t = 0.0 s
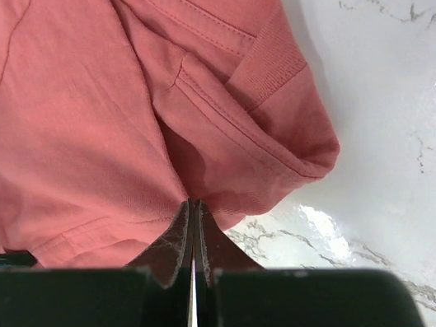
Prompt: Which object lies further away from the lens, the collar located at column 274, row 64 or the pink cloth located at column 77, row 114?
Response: The pink cloth

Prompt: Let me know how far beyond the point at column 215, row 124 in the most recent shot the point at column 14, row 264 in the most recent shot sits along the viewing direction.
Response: 88 millimetres

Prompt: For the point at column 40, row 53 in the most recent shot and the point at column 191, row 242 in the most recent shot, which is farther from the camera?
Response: The point at column 40, row 53 in the most recent shot

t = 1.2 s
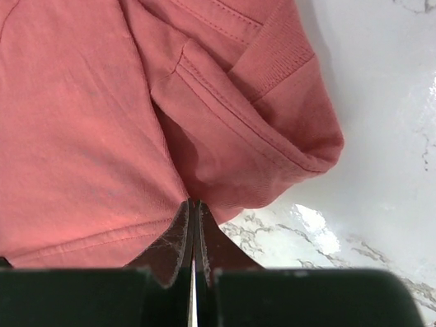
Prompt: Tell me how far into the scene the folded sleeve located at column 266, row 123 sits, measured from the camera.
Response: 138 millimetres

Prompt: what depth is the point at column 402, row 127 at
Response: 127 millimetres

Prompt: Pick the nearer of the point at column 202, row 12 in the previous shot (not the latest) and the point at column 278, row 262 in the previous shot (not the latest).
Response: The point at column 202, row 12 in the previous shot (not the latest)

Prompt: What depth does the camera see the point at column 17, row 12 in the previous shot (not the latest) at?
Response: 192 millimetres

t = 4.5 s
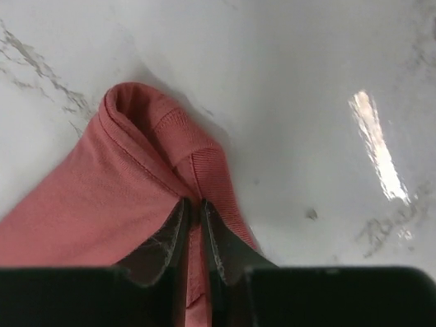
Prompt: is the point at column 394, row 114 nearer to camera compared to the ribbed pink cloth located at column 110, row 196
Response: Yes

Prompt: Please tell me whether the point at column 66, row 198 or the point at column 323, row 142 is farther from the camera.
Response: The point at column 66, row 198

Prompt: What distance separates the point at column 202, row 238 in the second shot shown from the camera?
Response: 99 millimetres

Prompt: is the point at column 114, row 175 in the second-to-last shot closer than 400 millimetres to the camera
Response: Yes

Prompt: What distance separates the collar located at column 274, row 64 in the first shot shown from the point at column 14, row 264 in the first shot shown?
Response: 243 millimetres

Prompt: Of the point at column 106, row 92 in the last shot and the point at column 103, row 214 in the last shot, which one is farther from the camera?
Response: The point at column 103, row 214 in the last shot

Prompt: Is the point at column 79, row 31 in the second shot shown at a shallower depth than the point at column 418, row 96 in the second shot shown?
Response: No

